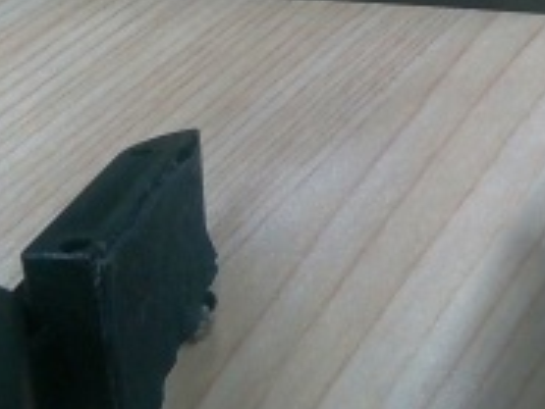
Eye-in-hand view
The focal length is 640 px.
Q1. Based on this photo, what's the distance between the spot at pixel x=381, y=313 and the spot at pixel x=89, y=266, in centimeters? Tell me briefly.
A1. Roughly 5.3 cm in a straight line.

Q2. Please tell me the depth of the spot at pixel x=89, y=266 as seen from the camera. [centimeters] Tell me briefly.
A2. Looks like 6.5 cm.

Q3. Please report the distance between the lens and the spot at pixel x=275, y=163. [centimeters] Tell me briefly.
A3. It's about 11.5 cm away.

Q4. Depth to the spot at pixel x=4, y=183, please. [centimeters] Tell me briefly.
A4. The depth is 11.5 cm.

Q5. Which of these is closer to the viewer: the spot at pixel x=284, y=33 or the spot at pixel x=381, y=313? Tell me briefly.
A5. Pretty sure it's the spot at pixel x=381, y=313.

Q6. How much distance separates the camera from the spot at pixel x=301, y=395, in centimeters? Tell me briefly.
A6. Roughly 9.8 cm from the viewpoint.

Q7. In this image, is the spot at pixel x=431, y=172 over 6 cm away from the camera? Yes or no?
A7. yes

